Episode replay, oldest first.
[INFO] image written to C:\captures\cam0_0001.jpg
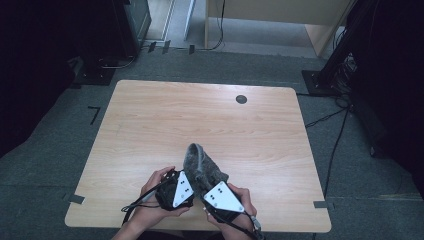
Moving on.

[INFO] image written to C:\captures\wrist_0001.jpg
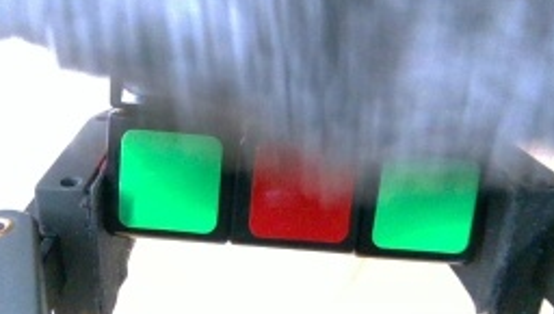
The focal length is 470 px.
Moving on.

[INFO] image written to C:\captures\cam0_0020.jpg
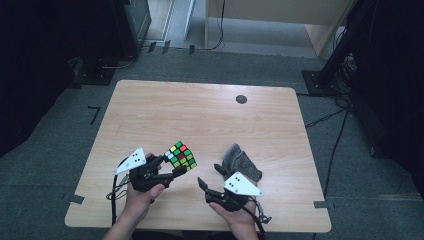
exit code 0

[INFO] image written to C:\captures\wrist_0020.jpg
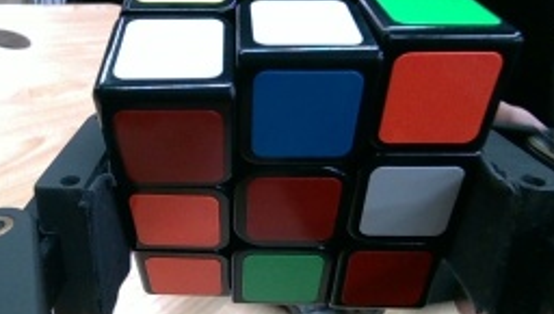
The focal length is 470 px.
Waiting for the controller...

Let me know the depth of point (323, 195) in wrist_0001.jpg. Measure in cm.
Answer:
7.9cm
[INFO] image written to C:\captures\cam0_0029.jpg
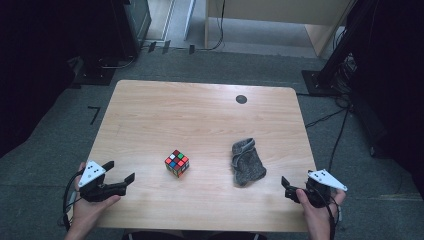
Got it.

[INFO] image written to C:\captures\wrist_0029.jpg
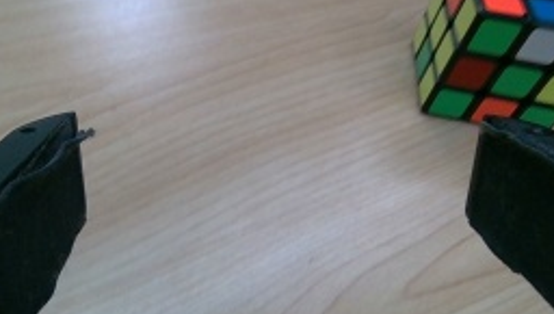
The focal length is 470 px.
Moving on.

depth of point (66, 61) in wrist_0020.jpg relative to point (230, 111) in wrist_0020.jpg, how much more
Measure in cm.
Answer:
37.7cm
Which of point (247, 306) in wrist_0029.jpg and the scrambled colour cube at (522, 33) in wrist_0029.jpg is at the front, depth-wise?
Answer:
point (247, 306) in wrist_0029.jpg
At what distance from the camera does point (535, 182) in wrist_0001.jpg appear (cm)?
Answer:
7.6cm
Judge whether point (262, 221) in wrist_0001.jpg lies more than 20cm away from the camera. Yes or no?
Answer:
no
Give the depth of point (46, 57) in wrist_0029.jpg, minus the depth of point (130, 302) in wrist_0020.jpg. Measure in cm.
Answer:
-4.0cm
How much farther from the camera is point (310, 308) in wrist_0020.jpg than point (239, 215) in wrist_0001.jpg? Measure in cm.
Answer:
21.4cm
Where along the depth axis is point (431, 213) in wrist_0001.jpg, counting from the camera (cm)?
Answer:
8.0cm
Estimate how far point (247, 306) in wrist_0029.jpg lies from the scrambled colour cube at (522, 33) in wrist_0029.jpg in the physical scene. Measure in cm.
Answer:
14.1cm
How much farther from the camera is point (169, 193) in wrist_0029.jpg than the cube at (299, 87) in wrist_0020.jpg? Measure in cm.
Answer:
10.6cm
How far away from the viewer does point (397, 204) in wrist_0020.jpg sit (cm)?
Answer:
8.7cm
